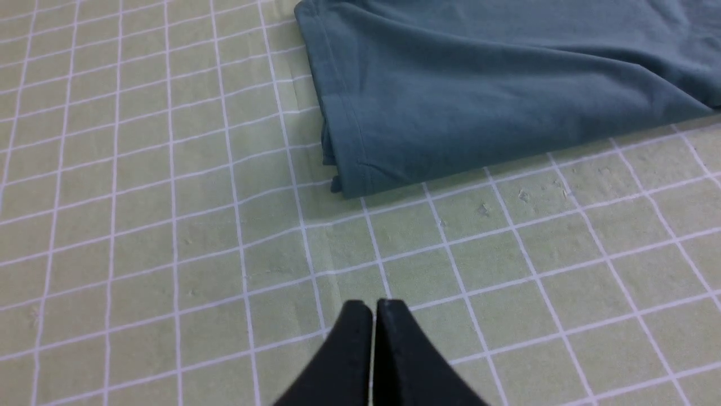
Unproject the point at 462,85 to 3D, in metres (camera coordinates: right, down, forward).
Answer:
(0.077, -0.096, 0.395)

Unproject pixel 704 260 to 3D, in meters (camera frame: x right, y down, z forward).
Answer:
(0.216, 0.032, 0.323)

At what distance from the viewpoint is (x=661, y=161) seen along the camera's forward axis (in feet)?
1.200

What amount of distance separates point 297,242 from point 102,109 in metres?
0.238

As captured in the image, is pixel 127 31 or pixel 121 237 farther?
pixel 127 31

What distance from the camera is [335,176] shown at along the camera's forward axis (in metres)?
0.382

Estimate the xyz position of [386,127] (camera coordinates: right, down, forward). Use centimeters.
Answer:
(1.7, -6.1, 37.6)

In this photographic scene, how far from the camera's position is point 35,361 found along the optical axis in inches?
13.17

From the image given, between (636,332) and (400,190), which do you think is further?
(400,190)

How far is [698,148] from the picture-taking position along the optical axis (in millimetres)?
368

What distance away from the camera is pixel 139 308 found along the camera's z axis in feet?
1.142

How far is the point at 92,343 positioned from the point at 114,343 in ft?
0.050

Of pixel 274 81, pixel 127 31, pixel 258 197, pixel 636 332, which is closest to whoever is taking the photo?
pixel 636 332

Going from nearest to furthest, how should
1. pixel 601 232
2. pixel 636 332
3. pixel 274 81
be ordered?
pixel 636 332 < pixel 601 232 < pixel 274 81

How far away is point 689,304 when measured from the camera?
309mm

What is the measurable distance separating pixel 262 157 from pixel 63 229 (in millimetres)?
159

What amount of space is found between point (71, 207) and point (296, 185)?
179mm

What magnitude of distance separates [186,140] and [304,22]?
0.156 m

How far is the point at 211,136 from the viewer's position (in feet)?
1.397

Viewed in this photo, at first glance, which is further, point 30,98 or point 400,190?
point 30,98

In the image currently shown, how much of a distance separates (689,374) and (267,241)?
10.77 inches

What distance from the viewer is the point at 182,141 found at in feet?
1.399

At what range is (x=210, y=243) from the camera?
369 millimetres
